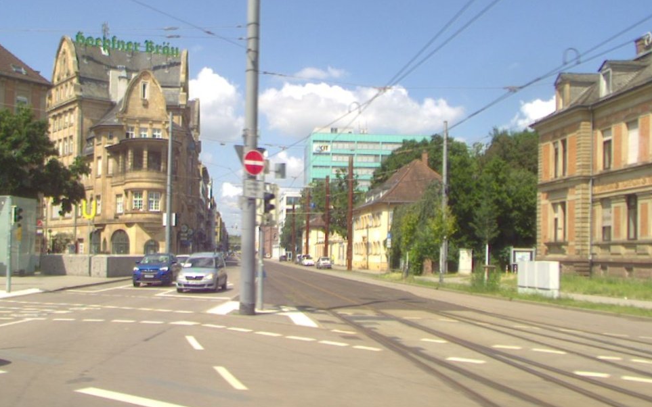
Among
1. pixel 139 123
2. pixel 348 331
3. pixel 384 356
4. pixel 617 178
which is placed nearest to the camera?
pixel 384 356

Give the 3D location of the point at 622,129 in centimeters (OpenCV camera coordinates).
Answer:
(1727, -412, 4198)

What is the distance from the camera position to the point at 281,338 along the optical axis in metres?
11.4

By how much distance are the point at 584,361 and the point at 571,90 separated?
3991cm

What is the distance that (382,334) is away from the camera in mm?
13377

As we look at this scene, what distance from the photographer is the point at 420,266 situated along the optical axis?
2354 inches

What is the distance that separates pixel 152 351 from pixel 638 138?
3790 cm

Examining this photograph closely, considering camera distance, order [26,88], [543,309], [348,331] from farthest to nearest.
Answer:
[26,88] → [543,309] → [348,331]

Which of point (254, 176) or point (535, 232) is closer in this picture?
point (254, 176)

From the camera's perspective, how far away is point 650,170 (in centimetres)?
3914

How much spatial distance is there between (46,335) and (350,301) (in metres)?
13.0

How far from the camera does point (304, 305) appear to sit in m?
19.1

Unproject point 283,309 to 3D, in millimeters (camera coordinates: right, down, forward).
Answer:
(-1161, 2694, 17499)

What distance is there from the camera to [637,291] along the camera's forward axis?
31.2 m

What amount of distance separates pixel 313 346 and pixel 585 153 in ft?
125

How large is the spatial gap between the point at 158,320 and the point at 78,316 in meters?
1.93

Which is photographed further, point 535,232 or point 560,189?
point 535,232

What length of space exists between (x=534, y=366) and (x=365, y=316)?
7062 millimetres

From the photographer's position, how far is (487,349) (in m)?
11.8

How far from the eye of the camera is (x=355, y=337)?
40.9 ft

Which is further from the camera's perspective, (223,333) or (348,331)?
(348,331)

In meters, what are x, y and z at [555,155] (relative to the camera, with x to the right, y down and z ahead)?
(15.73, -3.18, 48.78)

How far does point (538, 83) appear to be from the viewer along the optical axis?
17216 mm
